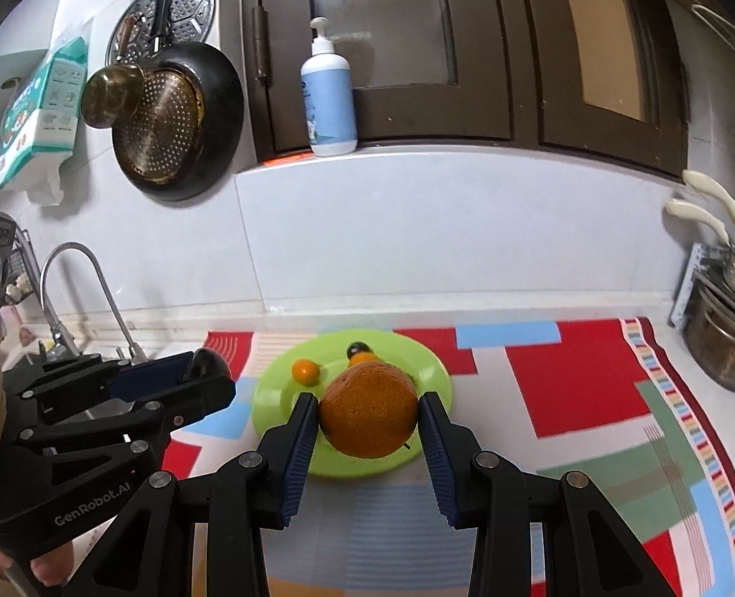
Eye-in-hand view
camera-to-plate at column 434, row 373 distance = 0.34 m
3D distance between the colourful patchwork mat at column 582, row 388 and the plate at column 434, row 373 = 0.19 m
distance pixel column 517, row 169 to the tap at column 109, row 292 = 0.58 m
